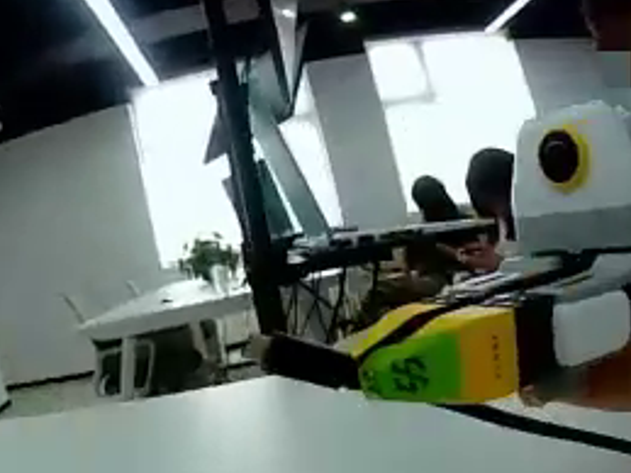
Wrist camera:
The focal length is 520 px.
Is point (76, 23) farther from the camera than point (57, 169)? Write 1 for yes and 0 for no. 0
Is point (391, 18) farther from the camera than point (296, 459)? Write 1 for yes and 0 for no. 1
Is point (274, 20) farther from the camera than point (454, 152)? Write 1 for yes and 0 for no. 0
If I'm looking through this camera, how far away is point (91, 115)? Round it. 4.7 m
